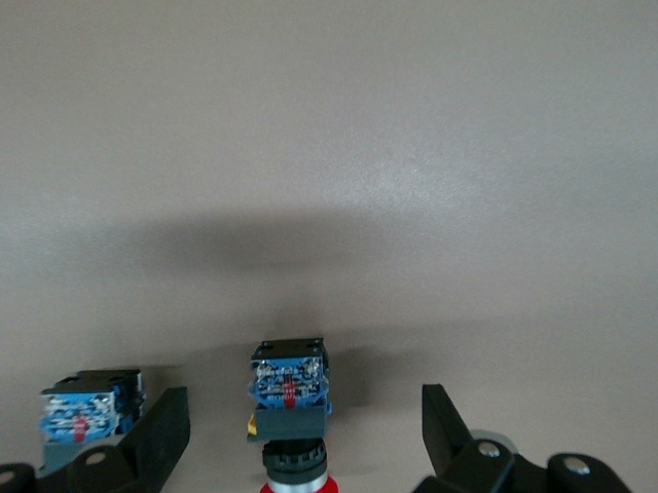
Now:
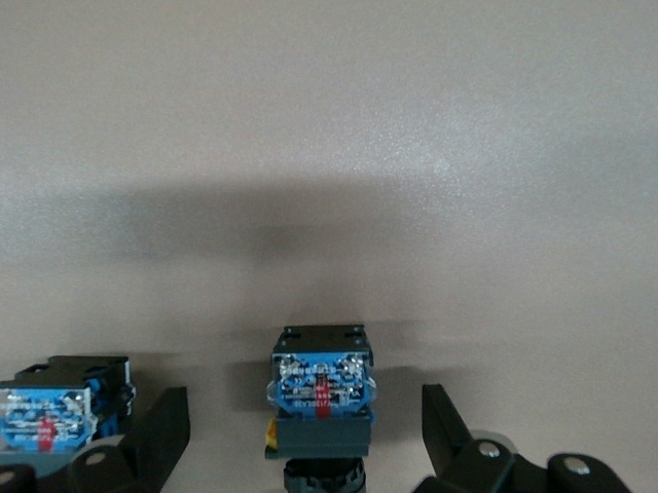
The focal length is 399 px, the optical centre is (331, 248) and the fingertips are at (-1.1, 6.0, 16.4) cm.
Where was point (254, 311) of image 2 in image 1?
[239, 328]
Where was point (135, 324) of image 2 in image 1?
[146, 341]
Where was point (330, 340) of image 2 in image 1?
[295, 349]
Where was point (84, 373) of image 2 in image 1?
[108, 381]
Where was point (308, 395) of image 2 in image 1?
[278, 391]
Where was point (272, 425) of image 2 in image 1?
[253, 416]
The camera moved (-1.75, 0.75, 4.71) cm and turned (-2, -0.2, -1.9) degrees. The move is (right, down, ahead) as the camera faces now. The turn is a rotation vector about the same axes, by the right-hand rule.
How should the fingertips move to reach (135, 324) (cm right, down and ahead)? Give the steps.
Same point in image 1: (146, 341)
Lens distortion: small, but the parallax is too slight for a reliable depth
Estimated depth ≈ 16.2 cm
Right of the camera = (x - centre x) · depth / focal length = (135 - 331) · 16.2 / 399 = -8.0 cm
Down from the camera = (y - centre y) · depth / focal length = (324 - 248) · 16.2 / 399 = 3.1 cm
From the fingertips = (right, down, depth) - fingertips = (-8.0, 3.1, 16.2) - (-1.1, 6.0, 16.4) = (-6.9, -2.9, -0.2) cm
If I closed now, would that point be between the fingertips? no
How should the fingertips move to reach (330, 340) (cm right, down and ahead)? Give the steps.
Same point in image 1: (295, 349)
Lens distortion: small
Corrected for the turn = (295, 349) rotated by (2, 0.2, 1.9) degrees = (294, 333)
Parallax in x = 294 - 330 = -36 px
Pixels from centre = 294 - 331 = -37 px
Depth = (focal length · move right - pixels from centre · move ahead) / parallax = (399 · (-1.75) - (-37) · 4.71) / (-36) = (-698.25 - (-174.27)) / (-36) = -523.98 / (-36) = 14.6 cm
Right of the camera = (x - centre x) · depth / focal length = (330 - 331) · 14.6 / 399 = 0.0 cm
Down from the camera = (y - centre y) · depth / focal length = (340 - 248) · 14.6 / 399 = 3.4 cm
From the fingertips = (right, down, depth) - fingertips = (0.0, 3.4, 14.6) - (-1.1, 6.0, 16.4) = (1.1, -2.6, -1.8) cm
If I closed now, would that point be between the fingertips? no
